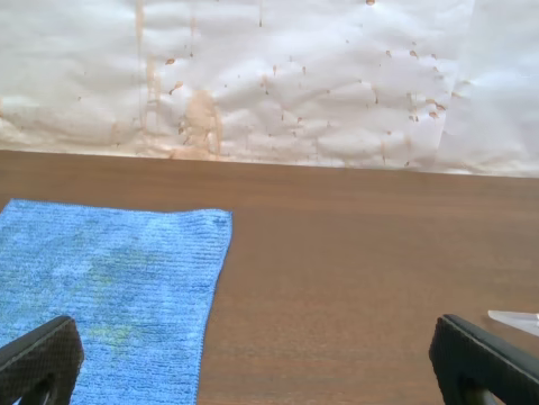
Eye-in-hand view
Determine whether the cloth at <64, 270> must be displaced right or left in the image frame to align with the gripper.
Right
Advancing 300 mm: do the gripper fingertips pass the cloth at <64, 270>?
Yes
